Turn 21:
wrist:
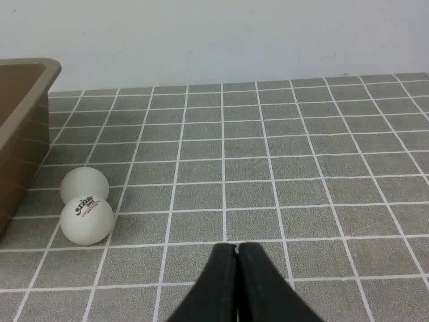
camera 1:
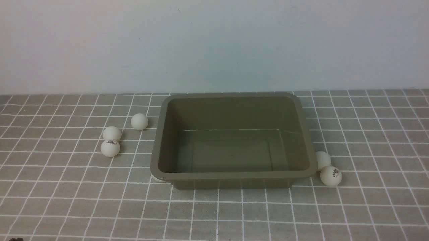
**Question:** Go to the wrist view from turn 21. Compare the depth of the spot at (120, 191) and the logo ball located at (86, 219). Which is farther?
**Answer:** The spot at (120, 191).

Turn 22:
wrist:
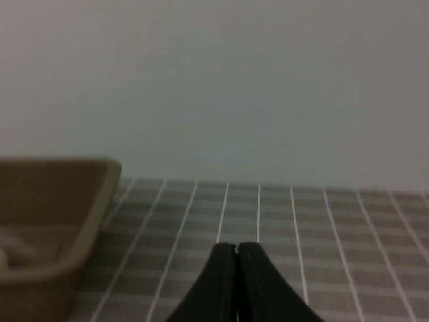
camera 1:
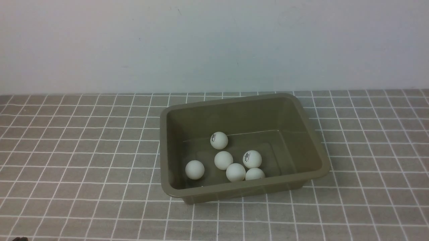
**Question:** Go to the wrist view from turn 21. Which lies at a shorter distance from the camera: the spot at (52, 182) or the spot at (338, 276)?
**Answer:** The spot at (338, 276).

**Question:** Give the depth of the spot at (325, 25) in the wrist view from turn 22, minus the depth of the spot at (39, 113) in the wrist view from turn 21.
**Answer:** 11.1 centimetres.

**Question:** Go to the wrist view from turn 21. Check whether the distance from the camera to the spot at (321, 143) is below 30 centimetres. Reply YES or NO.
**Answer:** NO.

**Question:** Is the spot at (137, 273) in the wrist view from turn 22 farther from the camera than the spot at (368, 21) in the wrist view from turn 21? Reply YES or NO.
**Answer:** NO.

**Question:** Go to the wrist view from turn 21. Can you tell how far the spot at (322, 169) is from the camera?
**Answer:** 40.2 centimetres.

